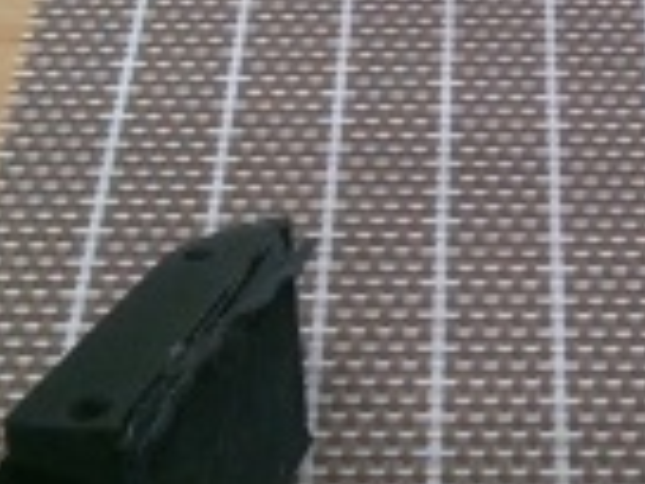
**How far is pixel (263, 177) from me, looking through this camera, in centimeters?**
12.3

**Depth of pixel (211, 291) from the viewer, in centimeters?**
8.3

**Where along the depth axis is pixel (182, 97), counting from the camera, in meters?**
0.130

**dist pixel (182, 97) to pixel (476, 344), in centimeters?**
4.7

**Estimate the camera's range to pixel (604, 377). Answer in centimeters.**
10.6

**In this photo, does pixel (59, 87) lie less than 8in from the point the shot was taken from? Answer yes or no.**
Yes.

